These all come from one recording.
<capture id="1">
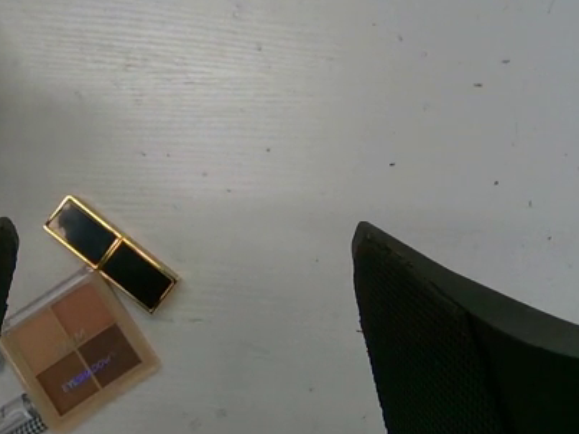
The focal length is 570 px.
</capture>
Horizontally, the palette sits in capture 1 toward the left.
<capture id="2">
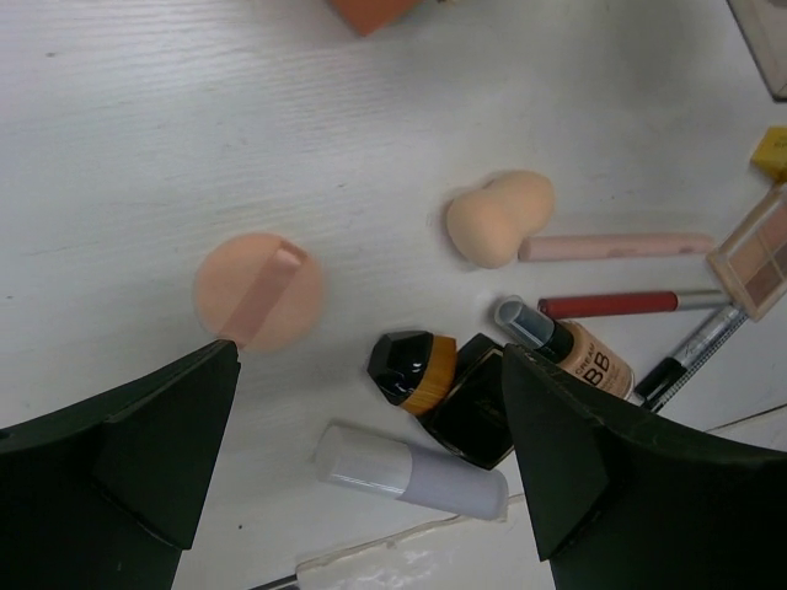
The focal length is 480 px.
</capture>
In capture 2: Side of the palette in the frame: right.
